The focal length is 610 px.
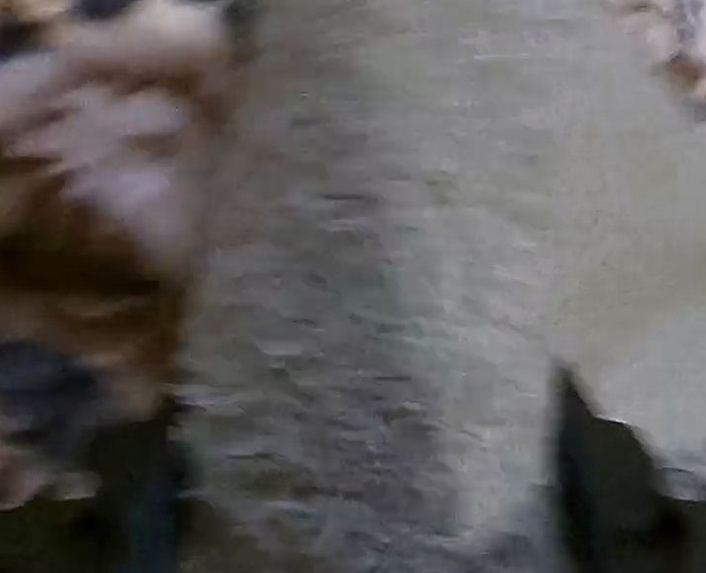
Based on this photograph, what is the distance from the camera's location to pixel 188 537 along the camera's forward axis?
95mm

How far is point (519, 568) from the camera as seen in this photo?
85 millimetres

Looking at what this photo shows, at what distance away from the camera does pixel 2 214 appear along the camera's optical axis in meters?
0.11

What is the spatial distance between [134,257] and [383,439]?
0.251ft

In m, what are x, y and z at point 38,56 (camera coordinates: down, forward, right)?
(-0.052, 0.119, -0.075)

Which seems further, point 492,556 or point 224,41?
point 224,41

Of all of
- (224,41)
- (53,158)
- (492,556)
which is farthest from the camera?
(224,41)

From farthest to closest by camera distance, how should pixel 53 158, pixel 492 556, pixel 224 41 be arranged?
pixel 224 41, pixel 53 158, pixel 492 556

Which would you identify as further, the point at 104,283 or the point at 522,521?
the point at 104,283

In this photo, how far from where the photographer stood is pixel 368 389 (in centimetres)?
8.6

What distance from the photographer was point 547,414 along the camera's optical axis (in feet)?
0.32

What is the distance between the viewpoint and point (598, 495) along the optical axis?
0.276 ft

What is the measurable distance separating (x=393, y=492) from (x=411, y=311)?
0.089 feet

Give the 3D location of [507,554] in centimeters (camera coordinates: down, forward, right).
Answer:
(4.3, 8.5, 2.4)

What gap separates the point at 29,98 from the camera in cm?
11.7

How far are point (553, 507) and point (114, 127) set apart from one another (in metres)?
0.12

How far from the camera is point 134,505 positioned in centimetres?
8.0

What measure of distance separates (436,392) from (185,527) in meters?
0.05

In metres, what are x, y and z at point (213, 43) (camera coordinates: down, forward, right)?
(-0.064, 0.147, -0.038)

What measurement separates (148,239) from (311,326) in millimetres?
60

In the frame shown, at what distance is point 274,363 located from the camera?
3.76 inches

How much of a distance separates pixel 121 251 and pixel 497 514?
96mm
